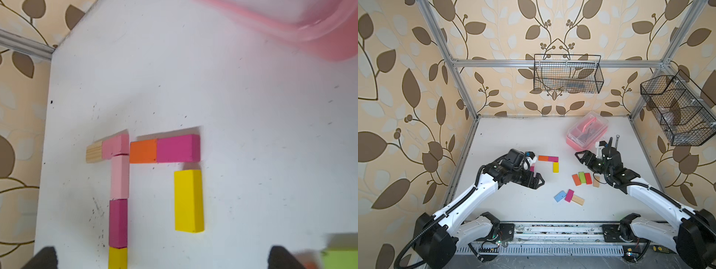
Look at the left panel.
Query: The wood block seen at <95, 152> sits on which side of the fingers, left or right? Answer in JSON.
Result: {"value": "left"}
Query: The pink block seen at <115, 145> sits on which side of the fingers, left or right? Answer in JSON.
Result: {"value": "left"}
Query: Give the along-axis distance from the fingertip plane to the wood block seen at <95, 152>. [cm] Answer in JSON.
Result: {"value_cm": 30.9}
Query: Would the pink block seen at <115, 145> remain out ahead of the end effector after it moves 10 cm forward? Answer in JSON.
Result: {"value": true}
